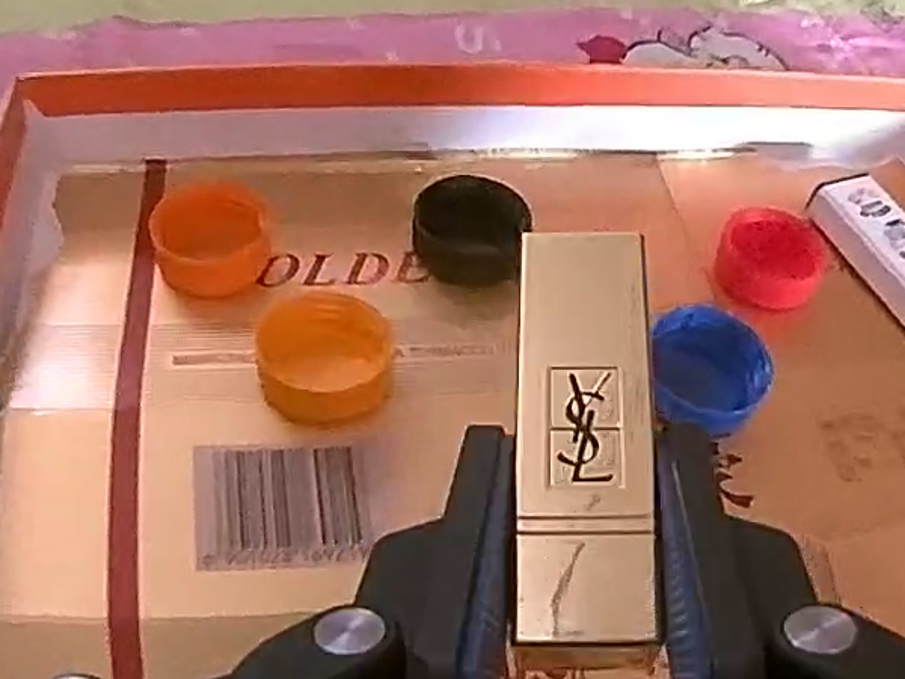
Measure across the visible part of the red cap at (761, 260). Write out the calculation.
Actual span ≈ 3.1 cm
Endpoints: (714, 245), (822, 281)
Span in the image = √((822 − 714)² + (281 − 245)²) = 114 px
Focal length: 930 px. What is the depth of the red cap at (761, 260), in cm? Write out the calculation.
Depth = focal length × actual span ÷ span in the image = 930 × 3.1 ÷ 114 = 25.3 cm
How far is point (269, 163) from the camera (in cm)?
24.5
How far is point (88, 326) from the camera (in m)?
0.192
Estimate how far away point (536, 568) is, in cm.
10.5
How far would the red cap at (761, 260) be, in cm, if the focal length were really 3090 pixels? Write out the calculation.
Depth = focal length × actual span ÷ span in the image = 3090 × 3.1 ÷ 114 = 84.0 cm
